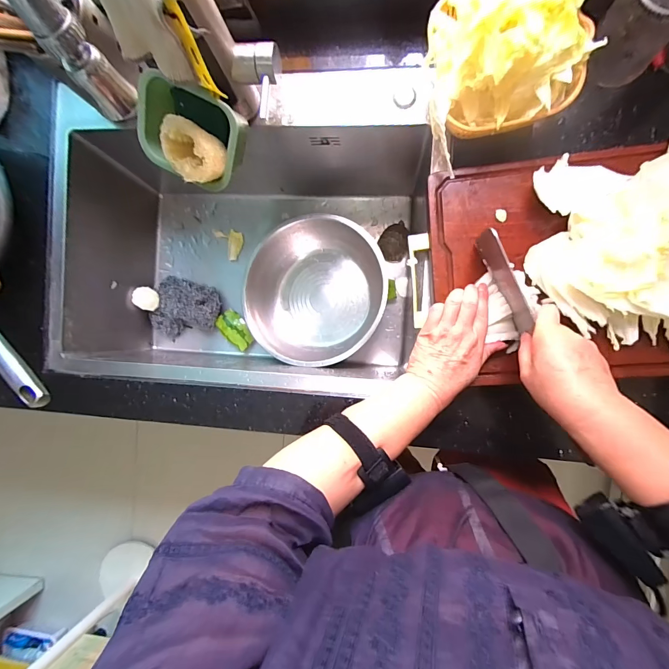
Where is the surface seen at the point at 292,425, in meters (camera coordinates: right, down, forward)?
(-0.060, 0.133, 0.502)

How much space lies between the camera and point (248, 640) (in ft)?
0.636

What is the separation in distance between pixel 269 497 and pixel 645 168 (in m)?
0.526

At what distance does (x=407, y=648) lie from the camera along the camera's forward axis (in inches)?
6.45

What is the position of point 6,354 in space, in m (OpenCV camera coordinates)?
(-0.408, 0.027, 0.445)

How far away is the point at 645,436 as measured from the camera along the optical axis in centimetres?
27.9

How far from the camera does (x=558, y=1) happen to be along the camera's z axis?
1.208 feet

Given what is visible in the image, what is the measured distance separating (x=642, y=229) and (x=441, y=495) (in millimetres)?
362

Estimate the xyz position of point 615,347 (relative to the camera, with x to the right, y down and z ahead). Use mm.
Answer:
(331, 17, 412)

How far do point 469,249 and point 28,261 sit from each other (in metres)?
0.633

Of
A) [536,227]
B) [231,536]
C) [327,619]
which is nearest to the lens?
[327,619]

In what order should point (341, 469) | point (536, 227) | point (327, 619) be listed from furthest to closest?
point (536, 227) → point (341, 469) → point (327, 619)

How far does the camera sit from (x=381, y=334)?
27.29 inches

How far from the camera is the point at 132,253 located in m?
0.708

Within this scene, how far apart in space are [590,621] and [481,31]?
1.635 ft

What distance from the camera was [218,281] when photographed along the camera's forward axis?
0.777 meters

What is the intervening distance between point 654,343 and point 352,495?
0.392 meters

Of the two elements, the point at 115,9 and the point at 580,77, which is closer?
the point at 115,9

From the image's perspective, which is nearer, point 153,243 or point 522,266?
point 522,266

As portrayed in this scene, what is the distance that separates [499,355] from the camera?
1.468ft

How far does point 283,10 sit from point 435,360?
49.4 centimetres

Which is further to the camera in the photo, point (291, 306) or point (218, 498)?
point (291, 306)

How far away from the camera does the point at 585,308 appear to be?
41.4 cm
